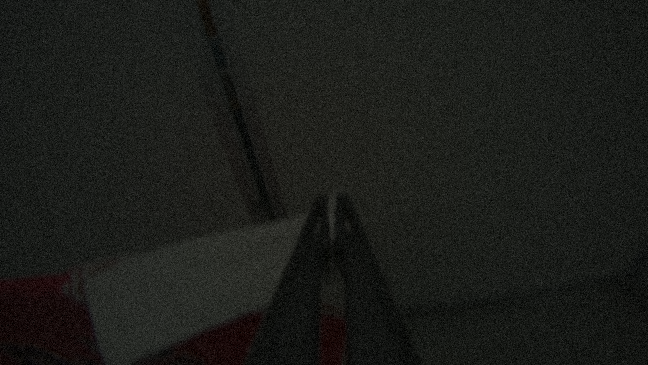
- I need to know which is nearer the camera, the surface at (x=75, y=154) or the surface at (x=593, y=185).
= surface at (x=75, y=154)
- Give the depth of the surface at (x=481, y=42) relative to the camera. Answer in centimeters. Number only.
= 45.7
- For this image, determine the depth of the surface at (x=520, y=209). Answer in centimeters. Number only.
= 60.3
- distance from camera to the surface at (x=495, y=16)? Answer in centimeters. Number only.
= 43.9
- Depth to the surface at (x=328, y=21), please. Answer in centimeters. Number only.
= 43.7
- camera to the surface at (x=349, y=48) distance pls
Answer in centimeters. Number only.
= 45.5
